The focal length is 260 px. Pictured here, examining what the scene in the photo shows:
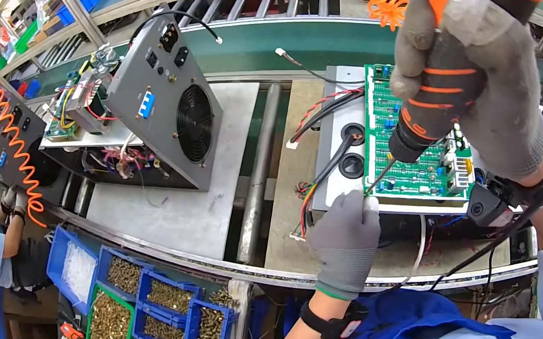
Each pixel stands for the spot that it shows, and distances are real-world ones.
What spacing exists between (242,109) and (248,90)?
7.5cm

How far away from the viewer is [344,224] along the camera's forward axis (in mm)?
294

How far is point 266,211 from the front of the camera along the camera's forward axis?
74.0cm

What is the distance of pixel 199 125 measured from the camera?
0.669m

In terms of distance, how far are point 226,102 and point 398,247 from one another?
26.93 inches

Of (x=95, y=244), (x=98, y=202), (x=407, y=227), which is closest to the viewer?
(x=407, y=227)

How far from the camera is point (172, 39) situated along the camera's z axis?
0.492 meters

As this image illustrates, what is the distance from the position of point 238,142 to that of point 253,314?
1.753 ft

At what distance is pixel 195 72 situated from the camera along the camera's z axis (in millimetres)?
611

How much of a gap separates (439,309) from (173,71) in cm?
72.1

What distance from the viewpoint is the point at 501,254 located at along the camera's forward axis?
47.3 cm

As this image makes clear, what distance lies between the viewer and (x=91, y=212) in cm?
79.3

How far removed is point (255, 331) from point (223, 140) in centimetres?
60.4

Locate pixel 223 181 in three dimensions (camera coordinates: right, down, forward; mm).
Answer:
(-136, 35, 735)

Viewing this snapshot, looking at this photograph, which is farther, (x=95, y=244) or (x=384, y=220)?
(x=95, y=244)

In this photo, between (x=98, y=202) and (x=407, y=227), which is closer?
(x=407, y=227)

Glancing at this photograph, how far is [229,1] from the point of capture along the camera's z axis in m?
1.631

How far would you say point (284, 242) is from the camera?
636 millimetres

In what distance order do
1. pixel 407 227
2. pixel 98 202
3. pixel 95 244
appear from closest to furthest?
pixel 407 227, pixel 95 244, pixel 98 202

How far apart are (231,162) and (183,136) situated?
20.7 cm

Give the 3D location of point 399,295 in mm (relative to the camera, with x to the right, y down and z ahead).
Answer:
(245, 255, 427)

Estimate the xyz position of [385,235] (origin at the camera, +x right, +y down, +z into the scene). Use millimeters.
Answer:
(275, 167, 583)
